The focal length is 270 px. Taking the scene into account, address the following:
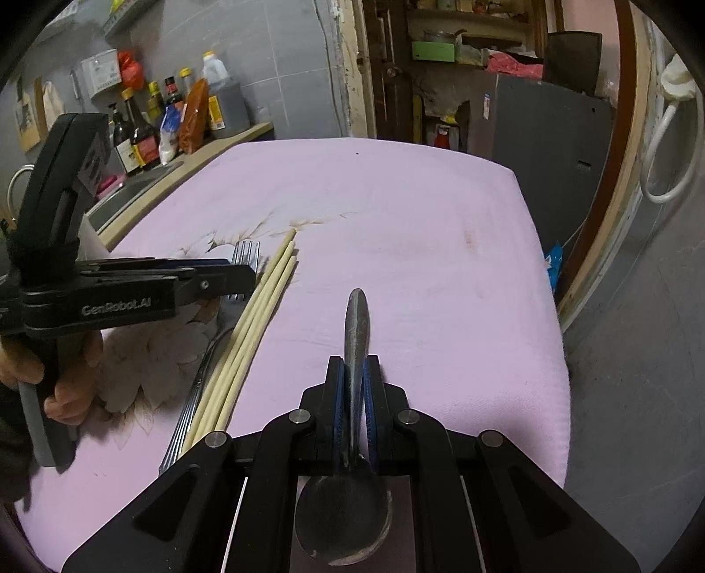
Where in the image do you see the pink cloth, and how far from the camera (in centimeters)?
(397,212), 21.7 centimeters

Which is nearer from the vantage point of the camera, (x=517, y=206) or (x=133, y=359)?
(x=133, y=359)

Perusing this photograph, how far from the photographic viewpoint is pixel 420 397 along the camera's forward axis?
11.6cm

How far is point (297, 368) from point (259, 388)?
0.075 feet

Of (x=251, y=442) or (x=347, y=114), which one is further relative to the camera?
(x=347, y=114)

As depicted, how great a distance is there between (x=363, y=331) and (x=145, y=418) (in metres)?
0.146

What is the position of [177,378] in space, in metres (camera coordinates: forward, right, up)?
(0.137, -0.107, -0.052)

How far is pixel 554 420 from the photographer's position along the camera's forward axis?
92 mm

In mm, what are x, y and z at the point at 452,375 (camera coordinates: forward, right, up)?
(121, 50, -39)

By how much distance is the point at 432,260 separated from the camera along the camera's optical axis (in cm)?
17.5

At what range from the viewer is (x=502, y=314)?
139 millimetres

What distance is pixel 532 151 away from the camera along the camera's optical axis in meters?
0.679

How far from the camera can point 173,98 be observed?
1.660 ft

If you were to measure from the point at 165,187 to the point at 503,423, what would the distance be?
54.2cm

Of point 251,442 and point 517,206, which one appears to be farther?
point 517,206

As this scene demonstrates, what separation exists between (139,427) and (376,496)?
142mm

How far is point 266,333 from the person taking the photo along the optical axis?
0.154 metres

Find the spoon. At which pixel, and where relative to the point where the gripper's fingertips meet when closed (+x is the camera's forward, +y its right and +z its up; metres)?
(357, 326), offset (0.010, 0.003, 0.020)

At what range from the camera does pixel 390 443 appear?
7.0 cm
